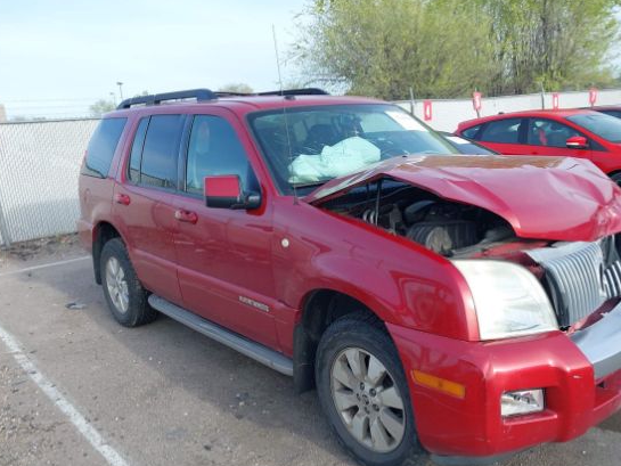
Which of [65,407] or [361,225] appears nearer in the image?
[361,225]

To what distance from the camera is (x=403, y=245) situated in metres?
2.53

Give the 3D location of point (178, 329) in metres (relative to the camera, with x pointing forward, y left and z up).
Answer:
(5.21, 1.19, -0.87)

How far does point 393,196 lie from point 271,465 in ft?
5.23

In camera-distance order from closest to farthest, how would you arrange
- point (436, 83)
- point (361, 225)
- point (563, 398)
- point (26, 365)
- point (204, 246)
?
point (563, 398) → point (361, 225) → point (204, 246) → point (26, 365) → point (436, 83)

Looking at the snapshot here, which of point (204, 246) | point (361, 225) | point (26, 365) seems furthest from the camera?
point (26, 365)

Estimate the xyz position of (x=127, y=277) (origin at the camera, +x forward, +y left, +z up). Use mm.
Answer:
(5089, 1606, -390)

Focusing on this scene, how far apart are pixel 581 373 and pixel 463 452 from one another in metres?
0.58

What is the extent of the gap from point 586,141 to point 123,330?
6.67 m

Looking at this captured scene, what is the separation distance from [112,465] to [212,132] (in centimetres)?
212

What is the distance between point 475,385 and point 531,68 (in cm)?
3070

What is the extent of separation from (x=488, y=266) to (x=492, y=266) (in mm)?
21

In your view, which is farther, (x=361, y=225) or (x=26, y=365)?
(x=26, y=365)

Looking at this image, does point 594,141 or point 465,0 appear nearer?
point 594,141

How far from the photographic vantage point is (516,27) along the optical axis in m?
28.8

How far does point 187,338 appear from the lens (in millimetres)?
4985

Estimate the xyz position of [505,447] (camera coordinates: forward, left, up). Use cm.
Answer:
(229, -79, -87)

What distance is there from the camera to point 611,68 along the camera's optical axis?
30187 millimetres

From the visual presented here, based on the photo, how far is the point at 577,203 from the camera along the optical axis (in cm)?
274

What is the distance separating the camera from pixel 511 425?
2.26m

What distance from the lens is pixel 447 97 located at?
77.6 feet

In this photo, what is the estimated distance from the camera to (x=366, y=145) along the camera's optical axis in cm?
376

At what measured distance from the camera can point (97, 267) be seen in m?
5.66
